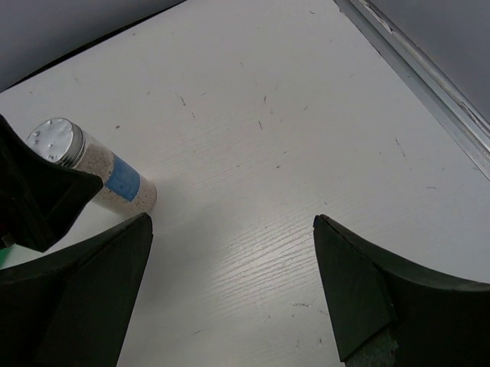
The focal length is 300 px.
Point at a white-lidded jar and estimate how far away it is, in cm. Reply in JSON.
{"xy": [58, 139], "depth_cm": 27.3}
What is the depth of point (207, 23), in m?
0.51
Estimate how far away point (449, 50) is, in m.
0.39
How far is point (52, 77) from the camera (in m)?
0.56
